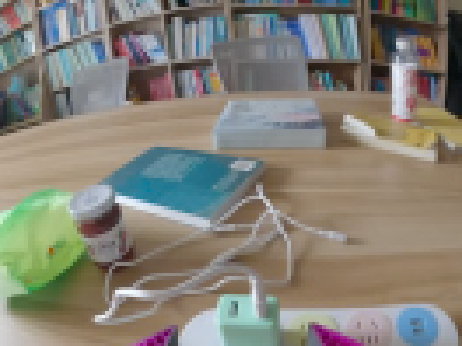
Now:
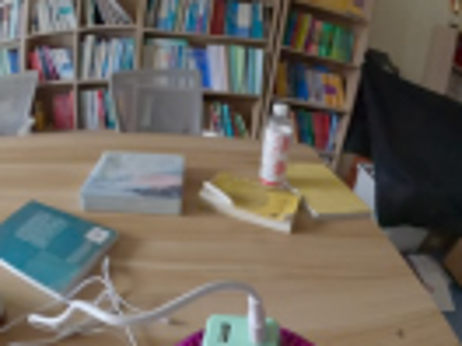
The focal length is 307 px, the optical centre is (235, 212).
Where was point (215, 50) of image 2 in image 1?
[307, 19]
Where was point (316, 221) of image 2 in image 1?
[454, 154]
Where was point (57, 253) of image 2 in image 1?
[199, 183]
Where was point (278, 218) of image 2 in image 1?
[422, 147]
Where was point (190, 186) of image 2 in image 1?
[325, 127]
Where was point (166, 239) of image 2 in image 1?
[316, 168]
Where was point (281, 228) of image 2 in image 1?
[427, 158]
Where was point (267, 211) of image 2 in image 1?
[411, 141]
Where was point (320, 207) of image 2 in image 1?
[456, 141]
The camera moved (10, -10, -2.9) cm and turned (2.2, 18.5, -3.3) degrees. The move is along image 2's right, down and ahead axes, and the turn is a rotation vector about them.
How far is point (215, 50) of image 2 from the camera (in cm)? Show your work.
Match in image 1: (307, 19)
Lens distortion: too large to triangulate
Depth ≈ 168.0 cm
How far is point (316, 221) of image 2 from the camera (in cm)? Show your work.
Match in image 1: (454, 154)
Lens distortion: too large to triangulate
Depth ≈ 66.6 cm
